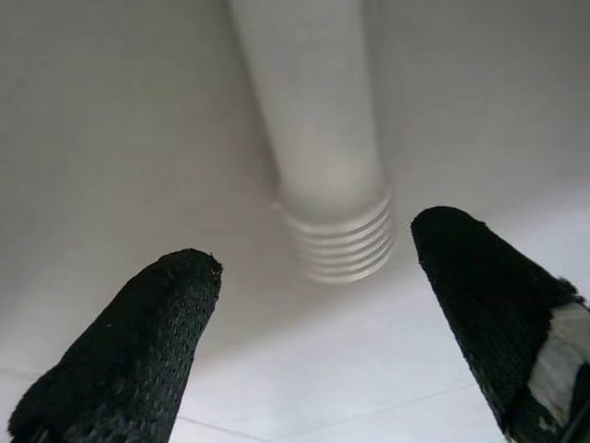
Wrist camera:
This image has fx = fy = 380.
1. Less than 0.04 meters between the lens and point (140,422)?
No
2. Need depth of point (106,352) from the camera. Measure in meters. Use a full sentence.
The estimated depth of point (106,352) from the camera is 0.060 meters.
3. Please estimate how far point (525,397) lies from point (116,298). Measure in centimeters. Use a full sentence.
The direct distance between point (525,397) and point (116,298) works out to 7.5 centimeters.
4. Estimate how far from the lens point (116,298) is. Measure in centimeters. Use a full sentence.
From where the picture was taken, point (116,298) is about 7.4 centimeters away.
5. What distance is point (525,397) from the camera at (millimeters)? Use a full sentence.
Point (525,397) appears at a camera distance of 60 millimeters.
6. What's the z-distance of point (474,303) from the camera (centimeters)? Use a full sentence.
The z-distance from the camera to point (474,303) is 7.3 centimeters.
